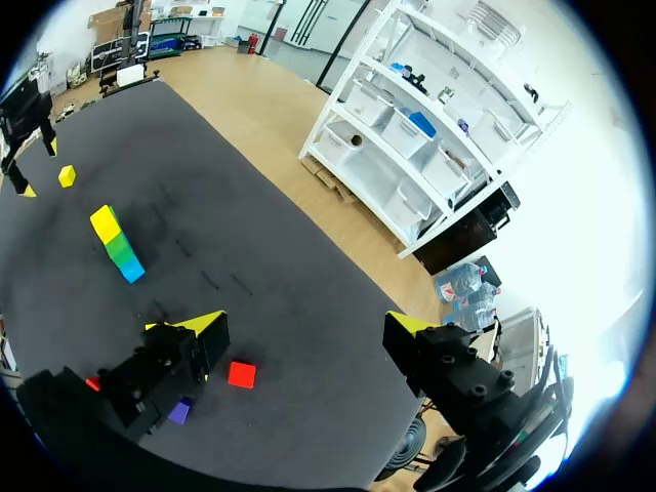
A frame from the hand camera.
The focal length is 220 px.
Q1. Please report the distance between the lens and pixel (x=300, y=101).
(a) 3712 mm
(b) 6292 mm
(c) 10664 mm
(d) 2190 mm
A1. (d)

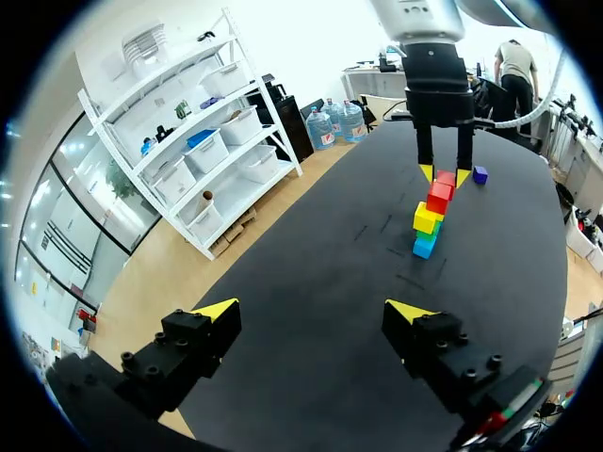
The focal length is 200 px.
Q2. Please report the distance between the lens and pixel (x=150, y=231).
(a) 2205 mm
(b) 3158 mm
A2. (a)

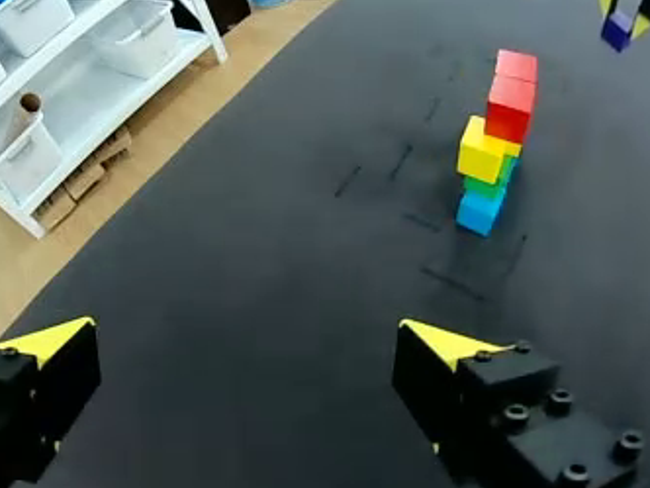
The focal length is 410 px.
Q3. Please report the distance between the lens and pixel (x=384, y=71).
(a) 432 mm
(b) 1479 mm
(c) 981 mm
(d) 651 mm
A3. (a)

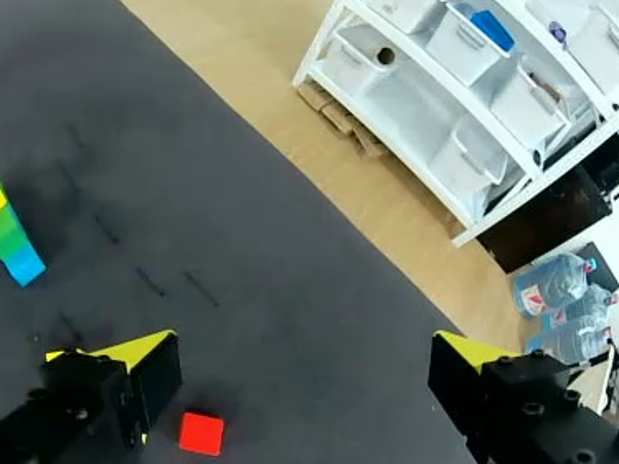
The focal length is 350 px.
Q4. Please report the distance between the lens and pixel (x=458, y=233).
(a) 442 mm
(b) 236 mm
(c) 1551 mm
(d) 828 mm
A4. (c)

